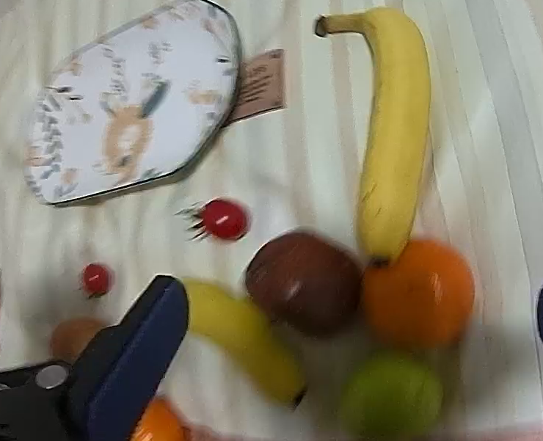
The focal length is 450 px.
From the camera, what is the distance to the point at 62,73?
0.442 meters

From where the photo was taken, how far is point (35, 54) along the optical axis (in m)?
0.446

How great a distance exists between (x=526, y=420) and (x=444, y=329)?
0.077 m

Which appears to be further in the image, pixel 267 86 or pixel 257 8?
pixel 257 8

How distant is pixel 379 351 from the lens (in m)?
0.254

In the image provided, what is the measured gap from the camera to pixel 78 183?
40.2 centimetres

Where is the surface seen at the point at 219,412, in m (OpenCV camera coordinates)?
(-0.040, 0.131, 0.290)

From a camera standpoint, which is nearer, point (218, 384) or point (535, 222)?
point (535, 222)

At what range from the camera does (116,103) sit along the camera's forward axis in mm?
400

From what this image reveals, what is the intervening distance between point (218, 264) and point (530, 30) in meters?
0.250

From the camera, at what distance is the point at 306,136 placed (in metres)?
0.289

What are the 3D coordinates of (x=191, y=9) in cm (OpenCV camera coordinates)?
(-7.8, -18.4, 37.1)

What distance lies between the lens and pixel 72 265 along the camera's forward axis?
38.6 centimetres

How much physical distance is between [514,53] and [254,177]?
0.185 m

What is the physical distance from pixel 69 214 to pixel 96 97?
115 mm

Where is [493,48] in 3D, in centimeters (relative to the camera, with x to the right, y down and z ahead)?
(12.9, -10.0, 22.9)

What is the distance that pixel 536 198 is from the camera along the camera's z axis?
208mm

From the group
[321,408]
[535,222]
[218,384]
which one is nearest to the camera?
[535,222]

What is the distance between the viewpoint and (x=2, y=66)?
0.493 meters

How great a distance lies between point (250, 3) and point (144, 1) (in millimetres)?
132

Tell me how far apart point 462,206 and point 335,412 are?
14.6cm

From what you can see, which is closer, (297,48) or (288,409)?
(288,409)

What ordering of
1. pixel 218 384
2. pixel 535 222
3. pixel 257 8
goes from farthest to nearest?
pixel 257 8 > pixel 218 384 > pixel 535 222
